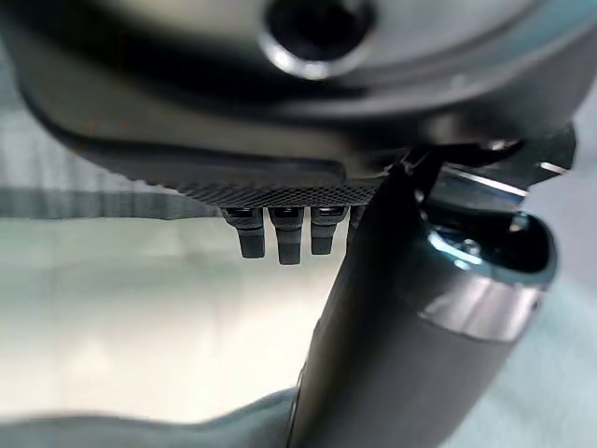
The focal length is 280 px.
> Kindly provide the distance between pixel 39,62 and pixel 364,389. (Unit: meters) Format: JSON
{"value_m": 0.092}
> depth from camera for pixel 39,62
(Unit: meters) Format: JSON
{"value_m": 0.046}
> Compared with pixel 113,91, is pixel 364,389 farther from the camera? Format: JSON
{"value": true}
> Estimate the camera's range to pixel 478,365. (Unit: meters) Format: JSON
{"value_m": 0.061}
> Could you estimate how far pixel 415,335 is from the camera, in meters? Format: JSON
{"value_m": 0.059}
